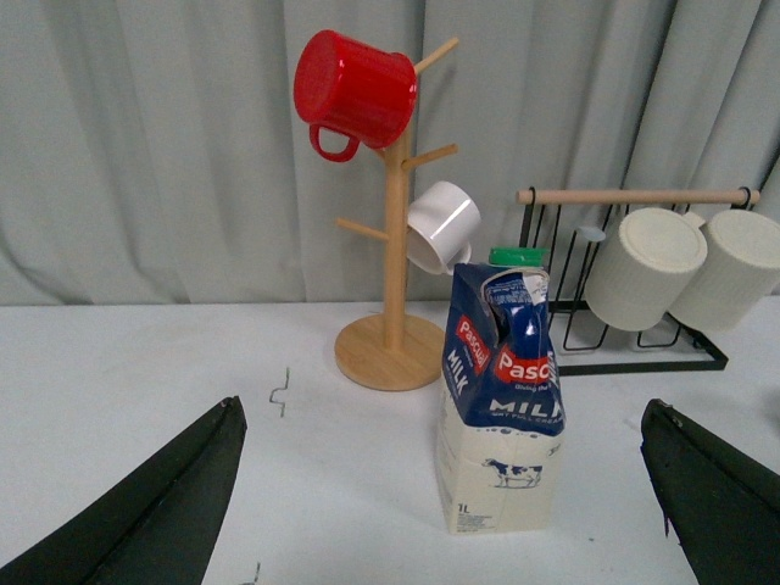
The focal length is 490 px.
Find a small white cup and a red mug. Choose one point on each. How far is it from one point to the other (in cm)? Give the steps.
Small white cup: at (445, 218), depth ≈ 45.7 cm
Red mug: at (356, 90), depth ≈ 33.6 cm
Offset across the image ≈ 10.2 cm
Depth offset = 45.7 - 33.6 = 12.1 cm
Distance = √(offset across the image² + depth offset²) = √(10.2² + 12.1²) = 15.8 cm
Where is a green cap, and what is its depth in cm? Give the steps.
Pixel: (502, 256)
Edge pixels: (490, 255), (541, 257)
Size in pixels = √((541 - 490)² + (257 - 255)²) = 51 px
Real size ≈ 3.0 cm
Distance from the camera = focal length × real size / size in pixels = 490 × 3.0 / 51 = 28.8 cm
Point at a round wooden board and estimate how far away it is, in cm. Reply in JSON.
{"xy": [367, 362], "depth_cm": 49.4}
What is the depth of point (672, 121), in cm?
48.2
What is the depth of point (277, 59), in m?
0.444
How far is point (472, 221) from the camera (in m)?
0.475
